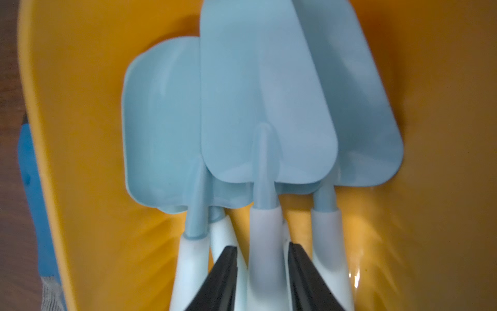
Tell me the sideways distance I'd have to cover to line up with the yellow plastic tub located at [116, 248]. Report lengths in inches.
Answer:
2.9 in to the left
